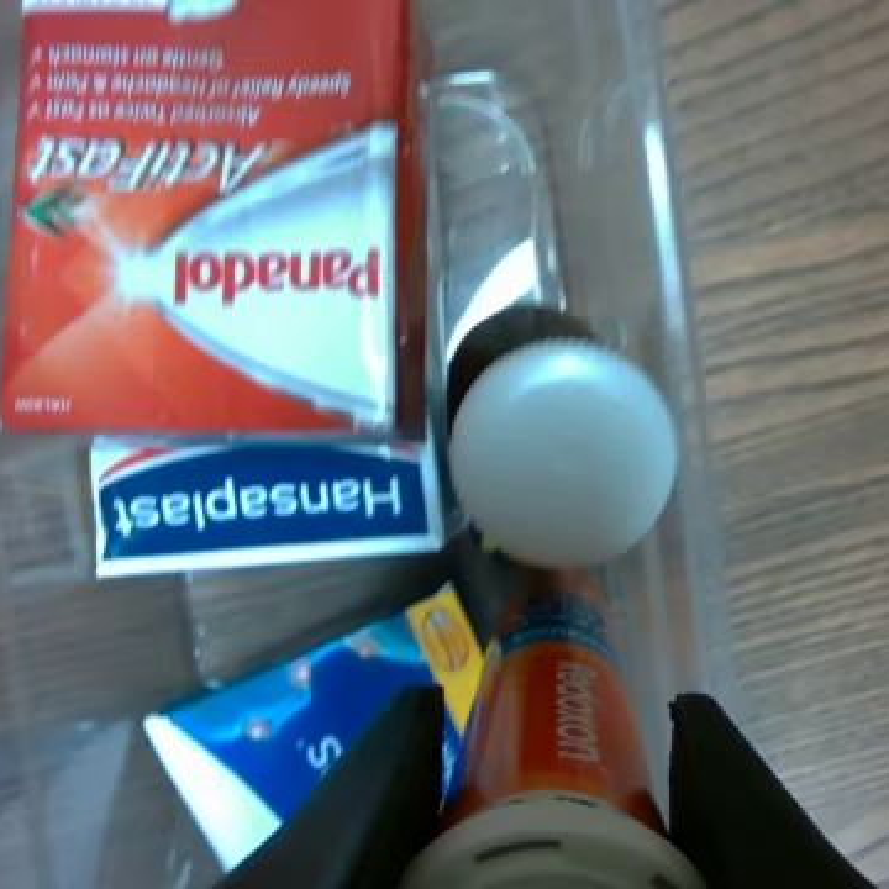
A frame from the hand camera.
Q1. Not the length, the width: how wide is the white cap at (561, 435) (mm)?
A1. 30 mm

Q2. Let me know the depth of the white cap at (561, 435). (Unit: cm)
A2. 10.2 cm

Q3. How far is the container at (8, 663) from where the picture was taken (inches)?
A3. 8.6 in

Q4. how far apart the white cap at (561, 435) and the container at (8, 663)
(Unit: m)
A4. 0.199 m

